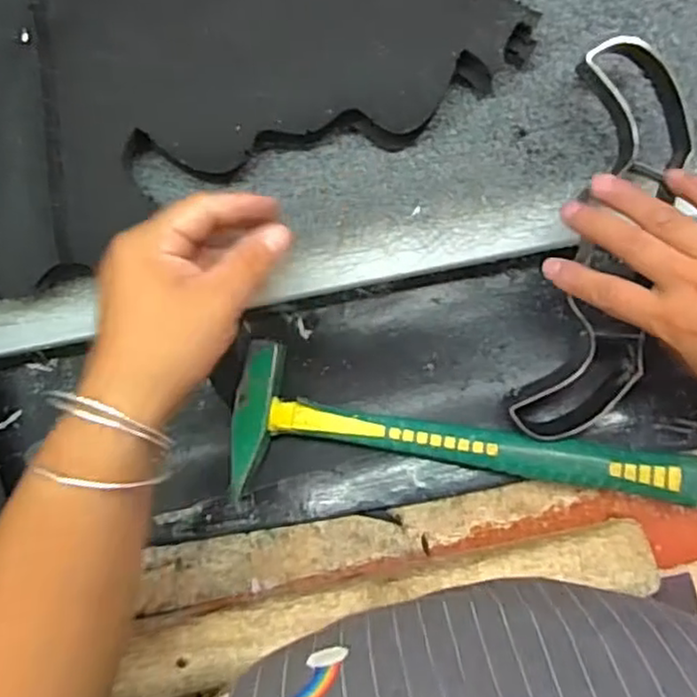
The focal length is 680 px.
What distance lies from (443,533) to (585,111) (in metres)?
0.291

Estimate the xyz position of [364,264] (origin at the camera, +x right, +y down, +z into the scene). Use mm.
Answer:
(11, -55, 441)

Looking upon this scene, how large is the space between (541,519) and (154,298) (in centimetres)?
28.3

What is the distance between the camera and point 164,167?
0.453 m

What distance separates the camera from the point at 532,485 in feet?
1.478

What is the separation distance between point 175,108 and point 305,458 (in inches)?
9.52

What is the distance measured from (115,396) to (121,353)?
20 mm

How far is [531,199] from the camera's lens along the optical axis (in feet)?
1.396

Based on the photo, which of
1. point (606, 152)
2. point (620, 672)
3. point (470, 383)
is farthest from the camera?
point (470, 383)

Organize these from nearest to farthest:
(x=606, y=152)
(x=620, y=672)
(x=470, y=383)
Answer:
(x=620, y=672)
(x=606, y=152)
(x=470, y=383)

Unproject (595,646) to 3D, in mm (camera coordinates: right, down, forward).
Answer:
(99, 118, 273)

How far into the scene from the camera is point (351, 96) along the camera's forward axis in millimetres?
411

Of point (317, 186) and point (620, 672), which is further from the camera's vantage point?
point (317, 186)

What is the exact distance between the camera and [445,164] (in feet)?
1.417

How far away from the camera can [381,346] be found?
0.472 m

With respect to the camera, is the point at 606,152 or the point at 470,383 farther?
the point at 470,383

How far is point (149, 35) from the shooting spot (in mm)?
426

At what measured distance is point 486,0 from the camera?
0.394m

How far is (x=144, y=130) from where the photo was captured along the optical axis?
42.2 cm

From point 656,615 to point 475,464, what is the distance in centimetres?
16.1

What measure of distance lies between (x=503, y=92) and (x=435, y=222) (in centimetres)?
9.5

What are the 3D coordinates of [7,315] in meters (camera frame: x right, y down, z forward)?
(-0.223, -0.023, 0.464)

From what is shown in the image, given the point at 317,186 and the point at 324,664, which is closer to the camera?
the point at 324,664
